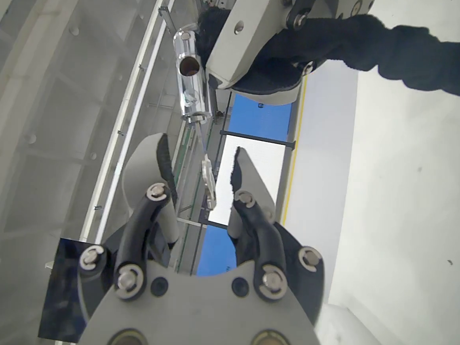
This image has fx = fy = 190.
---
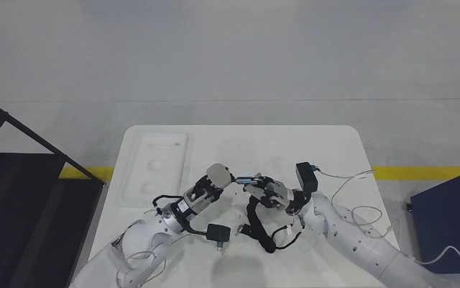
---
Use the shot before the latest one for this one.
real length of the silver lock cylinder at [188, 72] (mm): 59
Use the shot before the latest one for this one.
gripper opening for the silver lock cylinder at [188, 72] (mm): 16
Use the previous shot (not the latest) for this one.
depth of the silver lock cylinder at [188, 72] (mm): 109
